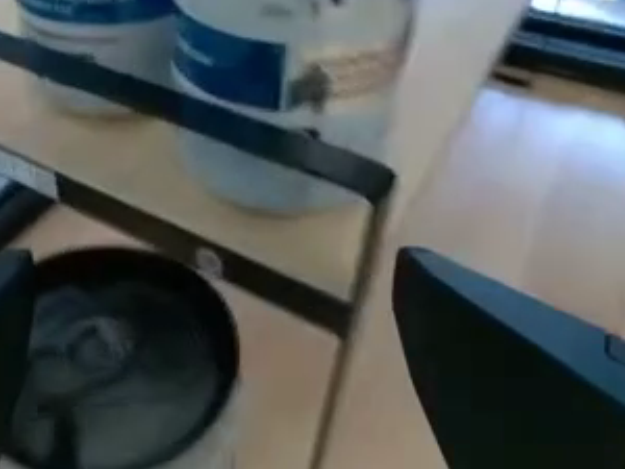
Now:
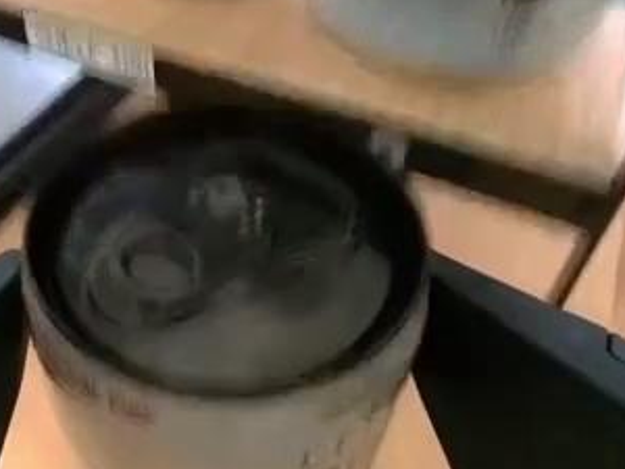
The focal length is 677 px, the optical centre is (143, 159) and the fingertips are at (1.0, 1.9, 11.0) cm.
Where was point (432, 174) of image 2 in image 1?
[239, 283]
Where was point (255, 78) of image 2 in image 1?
[127, 203]
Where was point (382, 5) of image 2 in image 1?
[213, 164]
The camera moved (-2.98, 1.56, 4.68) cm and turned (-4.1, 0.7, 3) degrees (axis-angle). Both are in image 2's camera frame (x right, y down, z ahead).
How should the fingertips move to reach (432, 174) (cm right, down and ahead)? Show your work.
Same point in image 1: (239, 283)
Lens distortion: small
With the camera's turn undone = (239, 283) rotated by (4.1, -0.7, -3) degrees = (235, 228)
Shift in x = 235 - 432 = -197 px
Pixels from centre = 235 - 143 = 92 px
Depth = (focal length × move right - pixels from centre × move ahead) / shift = (677 × (-2.98) - 92 × 4.68) / (-197) = (-2017.46 - 430.56) / (-197) = -2448.02 / (-197) = 12.4 cm
Right of the camera = (x - centre x) × depth / focal length = (432 - 143) × 12.4 / 677 = 5.3 cm
Down from the camera = (y - centre y) × depth / focal length = (174 - 159) × 12.4 / 677 = 0.3 cm
Offset = (right, down, depth) - fingertips = (5.3, 0.3, 12.4) - (1.0, 1.9, 11.0) = (4.3, -1.6, 1.4) cm
Would closing now pinch that exact spot? no
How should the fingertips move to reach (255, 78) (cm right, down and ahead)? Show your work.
Same point in image 1: (127, 203)
Lens distortion: small
With the camera's turn undone = (127, 203) rotated by (4.1, -0.7, -3) degrees = (120, 156)
Shift in x = 120 - 255 = -135 px
Pixels from centre = 120 - 143 = -23 px
Depth = (focal length × move right - pixels from centre × move ahead) / shift = (677 × (-2.98) - (-23) × 4.68) / (-135) = (-2017.46 - (-107.64)) / (-135) = -1909.82 / (-135) = 14.1 cm
Right of the camera = (x - centre x) × depth / focal length = (255 - 143) × 14.1 / 677 = 2.3 cm
Down from the camera = (y - centre y) × depth / focal length = (78 - 159) × 14.1 / 677 = -1.7 cm
Offset = (right, down, depth) - fingertips = (2.3, -1.7, 14.1) - (1.0, 1.9, 11.0) = (1.3, -3.6, 3.1) cm
Would closing now pinch that exact spot? no
